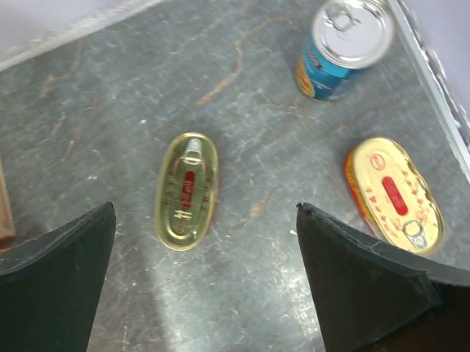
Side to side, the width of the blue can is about 8 cm.
